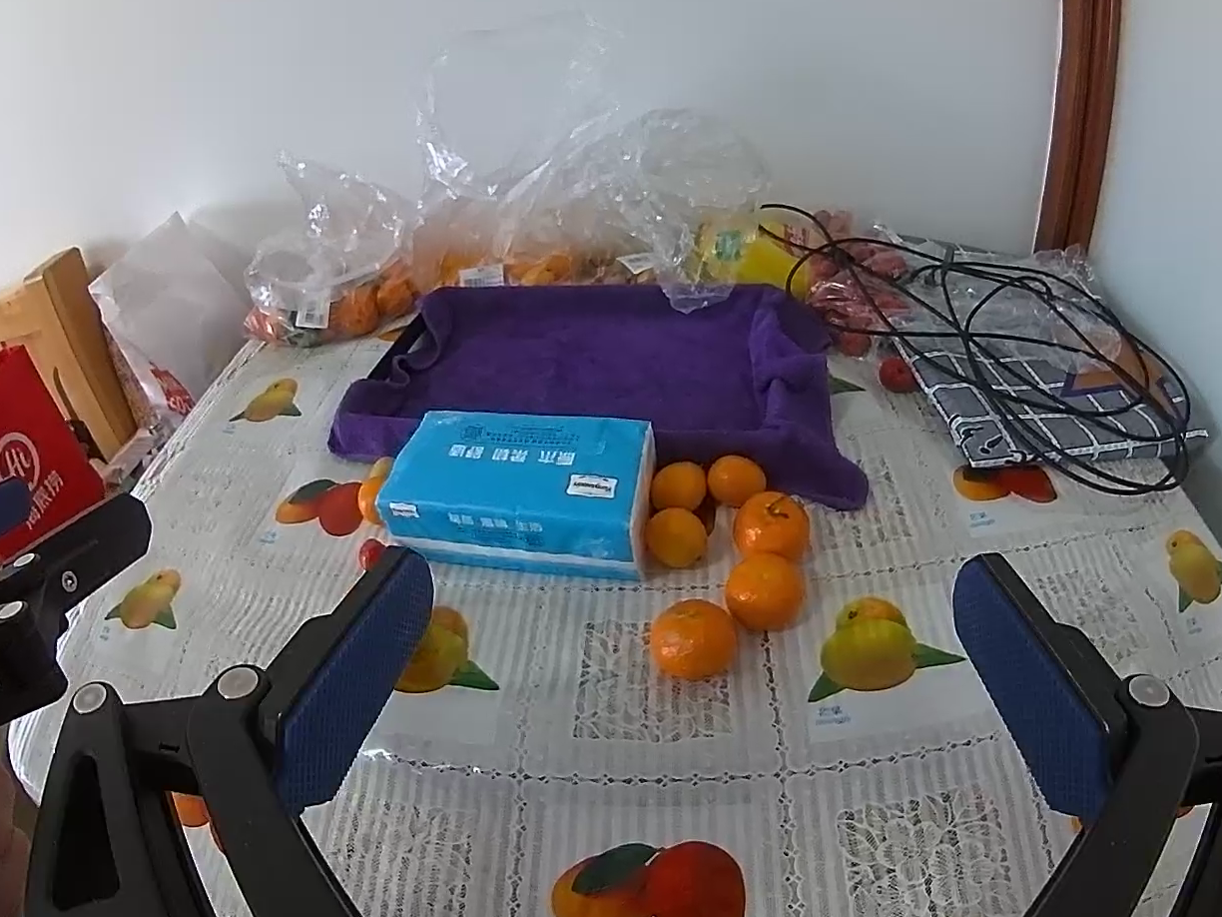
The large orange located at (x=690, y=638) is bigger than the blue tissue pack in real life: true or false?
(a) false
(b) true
a
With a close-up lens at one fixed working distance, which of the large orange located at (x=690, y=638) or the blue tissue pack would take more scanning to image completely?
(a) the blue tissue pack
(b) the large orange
a
